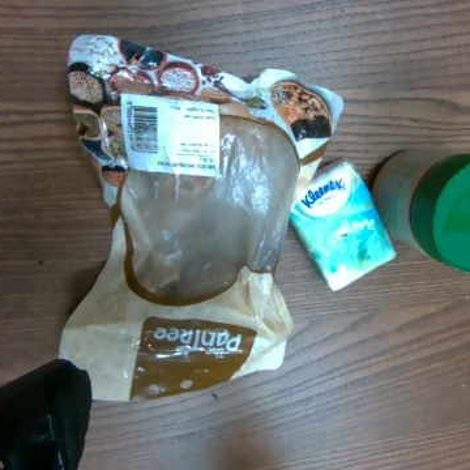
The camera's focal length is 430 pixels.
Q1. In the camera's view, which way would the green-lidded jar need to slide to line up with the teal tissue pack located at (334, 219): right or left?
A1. Left.

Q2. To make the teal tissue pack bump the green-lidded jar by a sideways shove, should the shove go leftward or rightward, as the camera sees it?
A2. Rightward.

